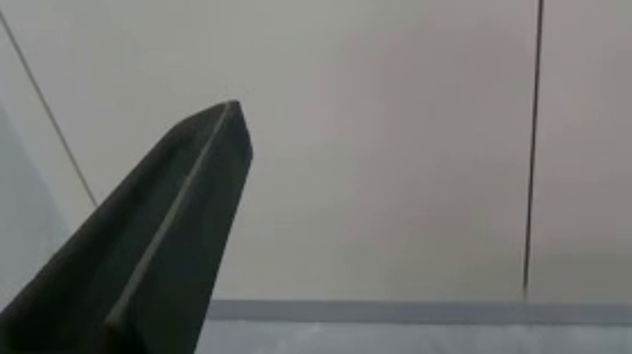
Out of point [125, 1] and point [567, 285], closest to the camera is point [125, 1].
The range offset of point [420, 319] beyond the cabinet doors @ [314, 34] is 30.1 cm.
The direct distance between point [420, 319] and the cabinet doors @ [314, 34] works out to 42.3 cm.
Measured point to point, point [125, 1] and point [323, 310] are 43.8 cm apart.
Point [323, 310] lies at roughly 85.7 cm from the camera.
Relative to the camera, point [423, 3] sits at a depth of 50.5 cm.
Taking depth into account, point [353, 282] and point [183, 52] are 29.2 cm apart.
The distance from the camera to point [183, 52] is 57.8 cm.
